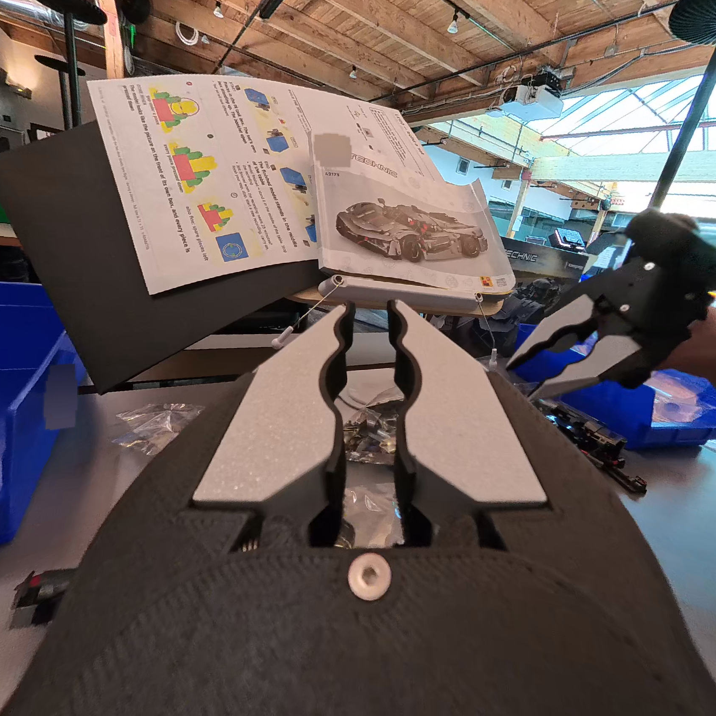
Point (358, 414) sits 0.40m from the camera.
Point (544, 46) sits 3.49m from the camera.
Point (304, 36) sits 4.50m from the camera.
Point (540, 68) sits 3.87m from the camera.
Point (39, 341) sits 0.42m from the camera.
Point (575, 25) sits 3.53m from the camera.
